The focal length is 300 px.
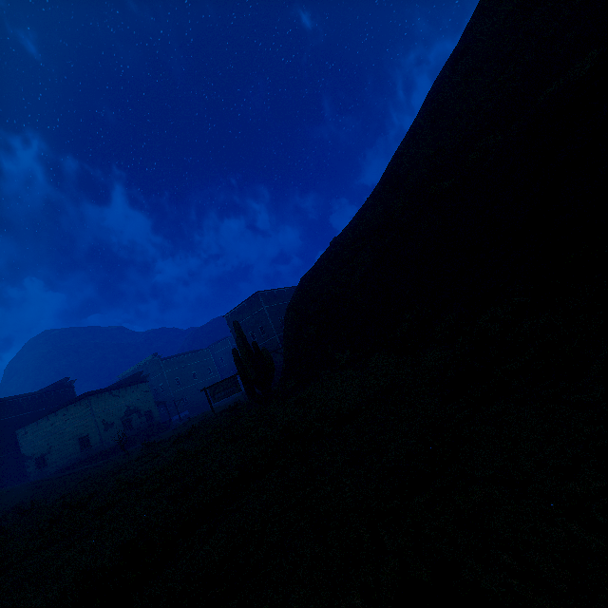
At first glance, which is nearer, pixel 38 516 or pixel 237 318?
pixel 38 516

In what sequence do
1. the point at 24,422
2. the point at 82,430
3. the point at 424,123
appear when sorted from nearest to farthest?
the point at 424,123 → the point at 82,430 → the point at 24,422

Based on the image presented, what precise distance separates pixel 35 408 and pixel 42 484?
22.7 meters

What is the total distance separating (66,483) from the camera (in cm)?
2095

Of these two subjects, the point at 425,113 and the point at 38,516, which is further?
the point at 425,113

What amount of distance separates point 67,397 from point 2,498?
2691 centimetres

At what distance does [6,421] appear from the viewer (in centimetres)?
3566

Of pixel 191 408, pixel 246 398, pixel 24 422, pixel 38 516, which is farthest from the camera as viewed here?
pixel 191 408

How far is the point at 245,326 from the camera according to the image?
41594 mm

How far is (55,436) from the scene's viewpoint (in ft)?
111

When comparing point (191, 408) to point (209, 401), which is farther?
point (191, 408)

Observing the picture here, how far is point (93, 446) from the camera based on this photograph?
33062mm

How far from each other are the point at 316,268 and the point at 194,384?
2004 inches

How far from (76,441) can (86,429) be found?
178 cm

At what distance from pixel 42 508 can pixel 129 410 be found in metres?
28.8

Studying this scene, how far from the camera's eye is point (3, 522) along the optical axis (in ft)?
48.8

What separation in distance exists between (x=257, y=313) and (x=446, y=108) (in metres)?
30.9

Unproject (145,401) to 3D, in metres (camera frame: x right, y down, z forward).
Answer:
(-21.61, 13.30, 41.53)

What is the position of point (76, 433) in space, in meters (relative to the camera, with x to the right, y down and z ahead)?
(-25.10, 14.30, 33.53)

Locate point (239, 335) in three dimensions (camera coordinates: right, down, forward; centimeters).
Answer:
(-298, 148, 1412)

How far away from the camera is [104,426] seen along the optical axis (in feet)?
112

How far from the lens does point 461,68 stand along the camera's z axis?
12.6 m

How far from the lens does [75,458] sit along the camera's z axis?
109 feet
